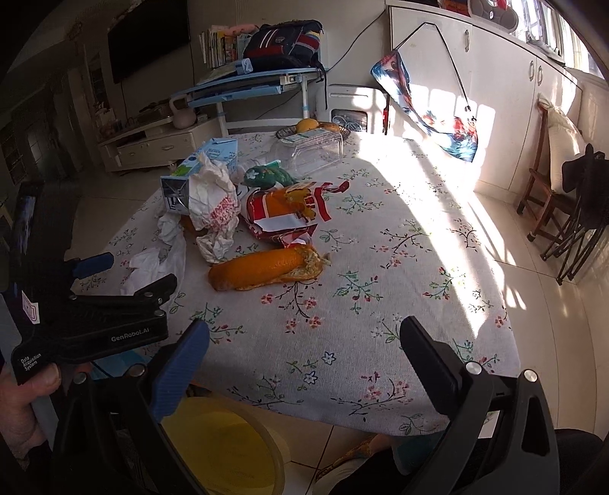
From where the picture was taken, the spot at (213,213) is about 180 mm away.
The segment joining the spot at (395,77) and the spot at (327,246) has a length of 1056 mm.
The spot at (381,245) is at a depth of 219 mm.
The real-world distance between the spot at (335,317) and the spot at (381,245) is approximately 91 mm.
